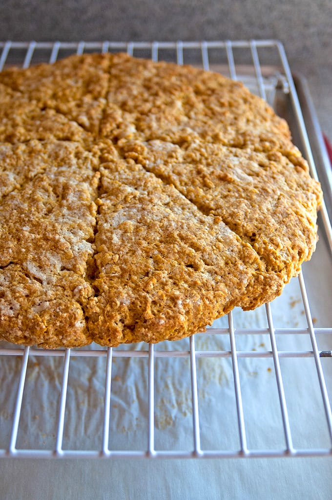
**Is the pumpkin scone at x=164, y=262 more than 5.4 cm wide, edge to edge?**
yes

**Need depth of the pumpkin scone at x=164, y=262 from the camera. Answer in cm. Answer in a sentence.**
The camera is 36.8 cm from the pumpkin scone at x=164, y=262.

